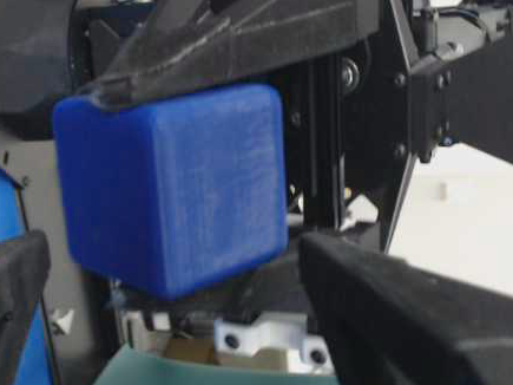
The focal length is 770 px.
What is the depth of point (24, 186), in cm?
66.2
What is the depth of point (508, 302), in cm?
10.5
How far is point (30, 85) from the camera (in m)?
0.608
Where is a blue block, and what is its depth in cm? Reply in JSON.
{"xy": [175, 189], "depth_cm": 14.3}
